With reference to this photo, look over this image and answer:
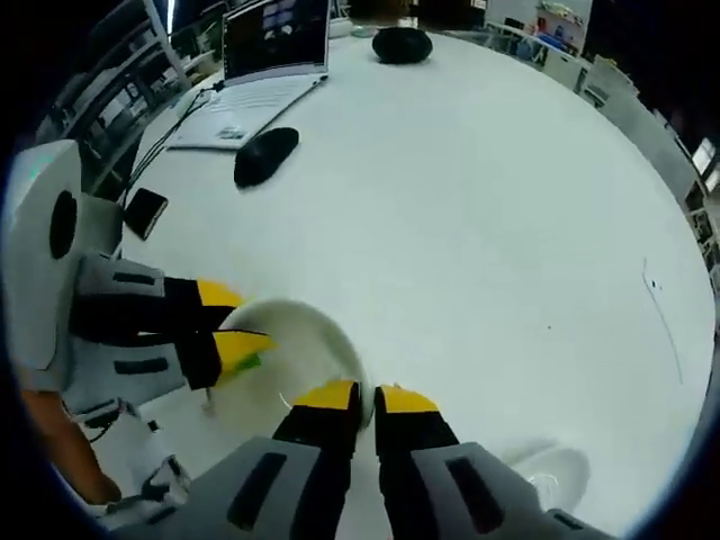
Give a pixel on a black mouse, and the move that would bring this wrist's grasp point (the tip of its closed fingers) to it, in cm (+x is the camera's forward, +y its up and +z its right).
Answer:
(266,155), offset (10.7, 18.9, -12.7)

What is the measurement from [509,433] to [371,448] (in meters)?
0.110

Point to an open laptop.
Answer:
(264, 69)

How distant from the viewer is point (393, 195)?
220 mm

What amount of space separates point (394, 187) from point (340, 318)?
0.136 m

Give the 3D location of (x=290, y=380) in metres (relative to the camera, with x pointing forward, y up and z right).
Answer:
(0.129, -0.067, -0.045)

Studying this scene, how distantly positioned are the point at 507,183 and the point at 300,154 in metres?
0.245

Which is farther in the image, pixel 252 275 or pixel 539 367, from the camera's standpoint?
pixel 252 275

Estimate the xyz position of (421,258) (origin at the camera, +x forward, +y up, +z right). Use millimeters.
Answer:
(193, 11, 46)

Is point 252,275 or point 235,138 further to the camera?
point 235,138

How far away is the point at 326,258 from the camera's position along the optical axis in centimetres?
20.2

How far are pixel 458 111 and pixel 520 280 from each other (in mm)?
262

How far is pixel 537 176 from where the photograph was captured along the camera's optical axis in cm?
21.8

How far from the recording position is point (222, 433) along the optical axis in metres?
0.149

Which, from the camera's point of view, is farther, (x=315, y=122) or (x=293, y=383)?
(x=315, y=122)

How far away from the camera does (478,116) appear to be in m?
0.268

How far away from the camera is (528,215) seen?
0.199 meters

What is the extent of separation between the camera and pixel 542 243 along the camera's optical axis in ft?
0.609

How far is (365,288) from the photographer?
0.188 metres
